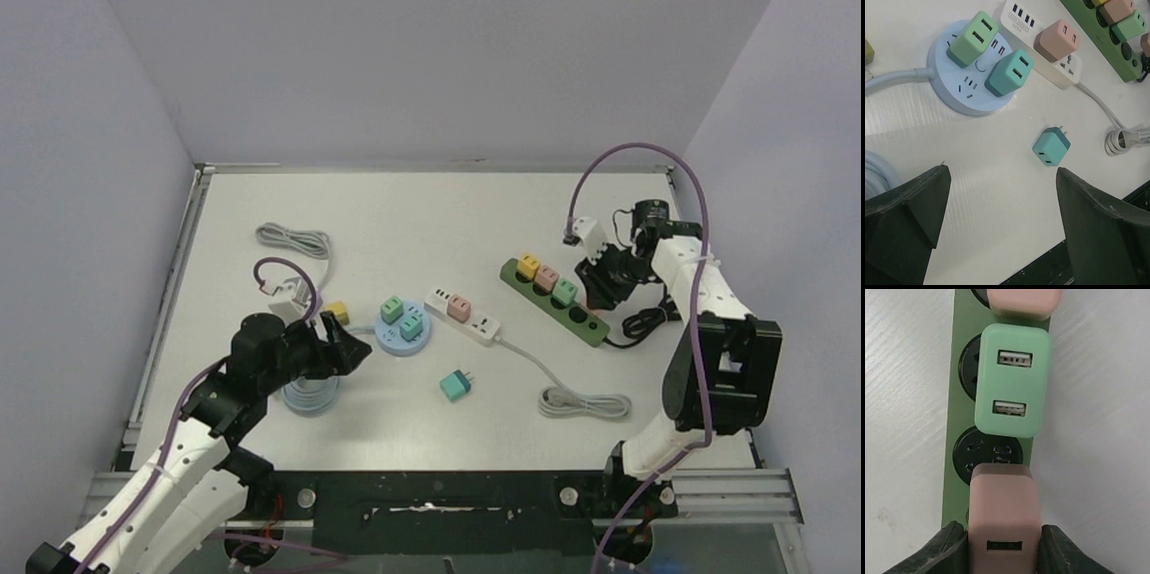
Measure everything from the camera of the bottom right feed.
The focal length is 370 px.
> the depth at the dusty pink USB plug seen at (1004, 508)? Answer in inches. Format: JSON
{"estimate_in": 5.1}
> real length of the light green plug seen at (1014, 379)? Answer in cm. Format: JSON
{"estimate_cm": 3.9}
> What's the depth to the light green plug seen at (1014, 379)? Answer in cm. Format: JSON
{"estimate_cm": 13.2}
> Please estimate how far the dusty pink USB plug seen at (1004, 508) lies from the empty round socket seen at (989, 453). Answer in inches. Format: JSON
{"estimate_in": 2.6}
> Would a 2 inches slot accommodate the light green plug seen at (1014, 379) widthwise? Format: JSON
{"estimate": true}
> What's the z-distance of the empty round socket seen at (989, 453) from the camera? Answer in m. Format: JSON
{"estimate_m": 0.189}
